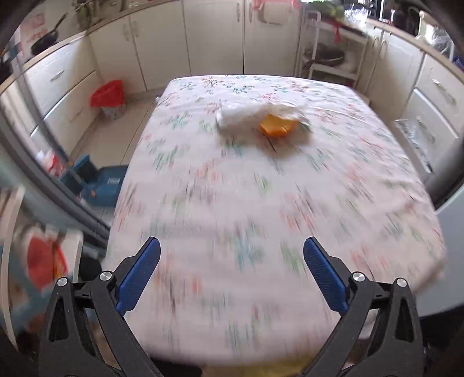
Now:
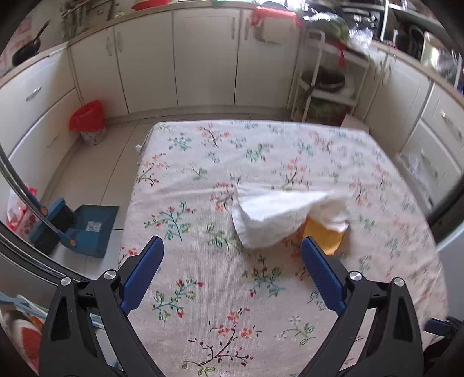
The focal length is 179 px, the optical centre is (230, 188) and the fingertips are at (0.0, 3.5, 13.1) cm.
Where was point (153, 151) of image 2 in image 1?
[168, 92]
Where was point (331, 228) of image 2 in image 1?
[284, 118]
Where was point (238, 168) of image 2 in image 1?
[225, 96]
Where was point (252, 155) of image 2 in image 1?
[237, 91]
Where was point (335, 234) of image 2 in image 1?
[289, 122]
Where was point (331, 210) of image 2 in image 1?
[287, 111]
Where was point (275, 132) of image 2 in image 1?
[258, 80]
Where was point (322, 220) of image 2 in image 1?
[277, 114]
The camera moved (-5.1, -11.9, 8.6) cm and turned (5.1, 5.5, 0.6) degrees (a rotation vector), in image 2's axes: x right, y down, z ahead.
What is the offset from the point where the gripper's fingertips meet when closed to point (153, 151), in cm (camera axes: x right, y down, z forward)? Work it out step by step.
In image 1: (168, 92)
Lens distortion: too large to triangulate
Estimated depth ≈ 24.1 cm
Right of the camera ≈ -11.3 cm
Down from the camera ≈ -5.4 cm
From the fingertips = (right, down, depth) - fingertips = (-11.3, -5.4, 24.1) - (0.0, 3.5, 13.1) = (-11.3, -8.9, 11.0) cm
Between the fingers? no
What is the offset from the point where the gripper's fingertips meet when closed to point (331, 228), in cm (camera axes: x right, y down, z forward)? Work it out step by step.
In image 1: (284, 118)
Lens distortion: too large to triangulate
Estimated depth ≈ 16.1 cm
Right of the camera ≈ 10.4 cm
Down from the camera ≈ 4.1 cm
From the fingertips = (right, down, depth) - fingertips = (10.4, 4.1, 16.1) - (0.0, 3.5, 13.1) = (10.4, 0.6, 3.0) cm
Between the fingers? no
